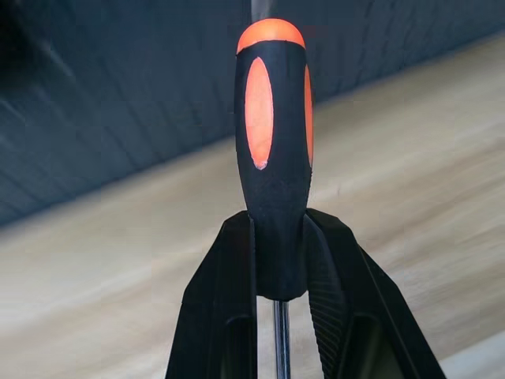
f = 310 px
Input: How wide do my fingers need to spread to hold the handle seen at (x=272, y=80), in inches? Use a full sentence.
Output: A grasp on the handle seen at (x=272, y=80) requires a jaw opening of about 1 in.
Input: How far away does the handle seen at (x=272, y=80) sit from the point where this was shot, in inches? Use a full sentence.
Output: From the lens, the handle seen at (x=272, y=80) is about 3 in away.
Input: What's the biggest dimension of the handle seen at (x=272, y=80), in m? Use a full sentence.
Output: The span of the handle seen at (x=272, y=80) along its longest direction is 0.08 m.
